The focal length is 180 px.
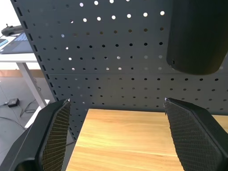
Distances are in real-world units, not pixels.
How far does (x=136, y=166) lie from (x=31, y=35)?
1.031ft

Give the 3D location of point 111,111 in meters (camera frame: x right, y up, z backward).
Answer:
(-0.006, -0.060, -0.405)

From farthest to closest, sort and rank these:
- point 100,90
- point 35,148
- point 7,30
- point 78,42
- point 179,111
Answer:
point 7,30, point 100,90, point 78,42, point 179,111, point 35,148

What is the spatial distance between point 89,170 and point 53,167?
266 mm

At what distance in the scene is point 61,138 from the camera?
8.0cm

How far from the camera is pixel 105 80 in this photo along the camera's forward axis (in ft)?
1.238

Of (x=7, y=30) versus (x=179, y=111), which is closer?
(x=179, y=111)

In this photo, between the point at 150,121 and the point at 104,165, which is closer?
the point at 104,165

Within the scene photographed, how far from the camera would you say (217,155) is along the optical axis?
0.204 feet

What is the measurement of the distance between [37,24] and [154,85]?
0.255 m

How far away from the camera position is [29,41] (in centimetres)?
34.9

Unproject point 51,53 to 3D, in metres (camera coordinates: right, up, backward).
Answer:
(-0.130, 0.066, -0.358)

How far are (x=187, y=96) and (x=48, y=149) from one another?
35.2 cm

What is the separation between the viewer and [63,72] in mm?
389

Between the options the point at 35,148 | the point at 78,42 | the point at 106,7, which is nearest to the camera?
the point at 35,148

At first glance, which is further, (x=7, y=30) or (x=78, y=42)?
(x=7, y=30)

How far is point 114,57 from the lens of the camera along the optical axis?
333mm

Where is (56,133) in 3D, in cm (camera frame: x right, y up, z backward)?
(-2.5, -2.1, -7.3)

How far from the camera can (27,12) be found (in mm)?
305

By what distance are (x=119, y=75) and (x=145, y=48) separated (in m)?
0.082

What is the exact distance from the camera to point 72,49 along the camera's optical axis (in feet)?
1.117

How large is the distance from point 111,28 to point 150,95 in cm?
16.8

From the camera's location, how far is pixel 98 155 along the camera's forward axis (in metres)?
0.328
